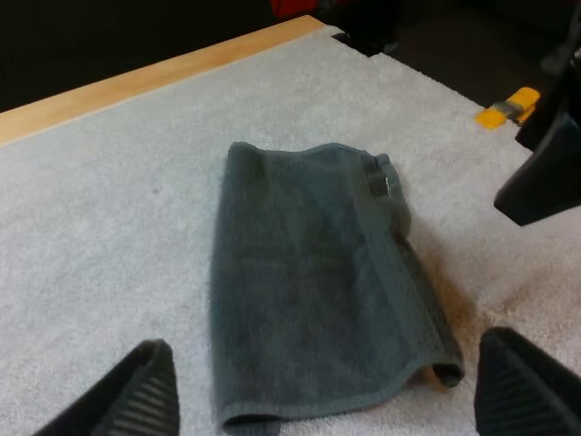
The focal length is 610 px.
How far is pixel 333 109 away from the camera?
0.70m

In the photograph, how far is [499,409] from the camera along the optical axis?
9.7cm

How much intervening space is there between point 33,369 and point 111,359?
5.1 cm

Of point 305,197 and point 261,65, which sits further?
point 261,65

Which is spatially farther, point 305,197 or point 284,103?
point 284,103

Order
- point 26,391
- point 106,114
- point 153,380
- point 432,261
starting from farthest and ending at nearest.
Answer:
point 106,114 → point 432,261 → point 26,391 → point 153,380

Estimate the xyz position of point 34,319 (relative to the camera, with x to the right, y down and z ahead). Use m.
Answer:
(-0.188, 0.075, 0.456)

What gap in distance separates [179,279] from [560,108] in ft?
1.04

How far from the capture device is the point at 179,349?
1.470ft

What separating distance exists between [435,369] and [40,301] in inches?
11.79

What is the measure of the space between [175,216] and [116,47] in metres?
0.49

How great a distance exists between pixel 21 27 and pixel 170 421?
85.4 centimetres

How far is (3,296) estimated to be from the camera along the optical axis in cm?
46.9

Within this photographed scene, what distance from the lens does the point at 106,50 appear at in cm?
92.6

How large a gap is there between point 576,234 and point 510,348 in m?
0.54

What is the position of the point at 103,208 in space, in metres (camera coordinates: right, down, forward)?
(-0.166, -0.008, 0.549)

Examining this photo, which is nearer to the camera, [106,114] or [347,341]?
[347,341]

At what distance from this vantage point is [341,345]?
1.507ft

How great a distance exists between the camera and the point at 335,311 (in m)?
0.48

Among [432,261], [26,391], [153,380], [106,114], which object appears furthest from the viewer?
[106,114]

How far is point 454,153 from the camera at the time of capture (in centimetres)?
65.8

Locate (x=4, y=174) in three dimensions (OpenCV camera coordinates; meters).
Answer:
(-0.261, -0.039, 0.570)

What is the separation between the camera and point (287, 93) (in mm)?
721
